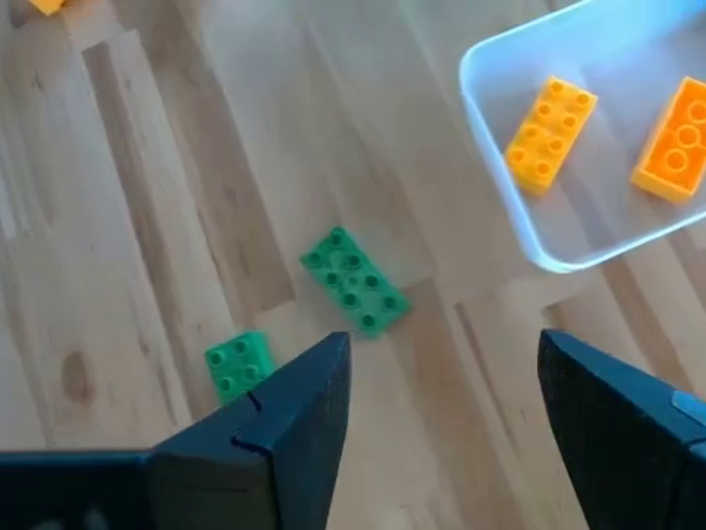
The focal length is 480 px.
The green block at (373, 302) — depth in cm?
27.6 cm
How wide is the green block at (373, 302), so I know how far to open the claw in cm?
2.9 cm
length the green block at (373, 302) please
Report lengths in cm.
6.4 cm
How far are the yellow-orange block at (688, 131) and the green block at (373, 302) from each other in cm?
20.5 cm
